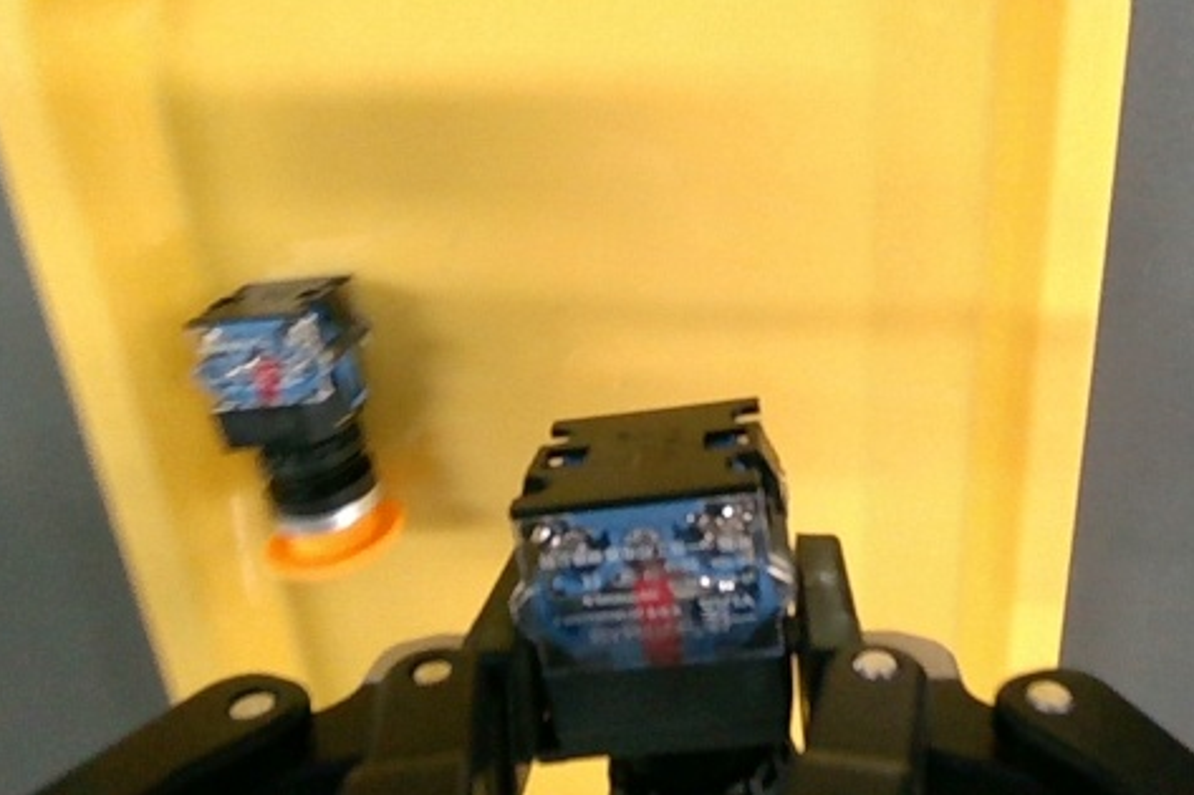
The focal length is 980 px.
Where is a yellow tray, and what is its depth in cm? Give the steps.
Position in the image: (639, 129)
Edges: (37, 280), (1099, 268)
Apparent size = sqrt((1099 - 37)^2 + (280 - 268)^2) = 1062 px
Real size: about 26.5 cm
Distance from the camera = focal length * real size / apparent size = 980 * 26.5 / 1062 = 24.5 cm
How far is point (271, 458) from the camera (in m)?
0.262
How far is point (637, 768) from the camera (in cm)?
13.2
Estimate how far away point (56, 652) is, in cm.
32.8
